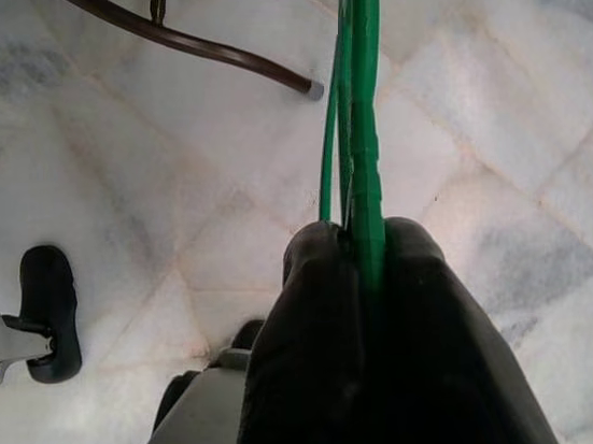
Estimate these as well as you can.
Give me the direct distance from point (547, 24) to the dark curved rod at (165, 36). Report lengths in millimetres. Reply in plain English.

The distance separating point (547, 24) and the dark curved rod at (165, 36) is roughly 552 mm.

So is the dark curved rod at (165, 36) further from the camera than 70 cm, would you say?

No

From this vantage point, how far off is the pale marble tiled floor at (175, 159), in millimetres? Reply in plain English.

Looking through the camera, the pale marble tiled floor at (175, 159) is about 633 mm away.

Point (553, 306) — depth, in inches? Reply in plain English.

The z-distance from the camera to point (553, 306) is 24.9 in.

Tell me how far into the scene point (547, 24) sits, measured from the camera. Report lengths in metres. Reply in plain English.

Relative to the camera, point (547, 24) sits at a depth of 0.641 m.

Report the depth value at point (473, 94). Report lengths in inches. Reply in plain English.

The z-distance from the camera to point (473, 94) is 25.1 in.

